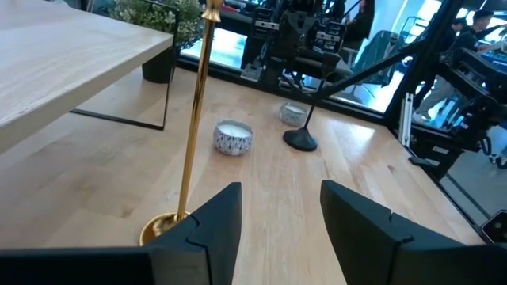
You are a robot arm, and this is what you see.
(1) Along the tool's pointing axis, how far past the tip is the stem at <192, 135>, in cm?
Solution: 8.2 centimetres.
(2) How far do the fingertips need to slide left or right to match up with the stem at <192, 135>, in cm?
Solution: Left 5.6 centimetres.
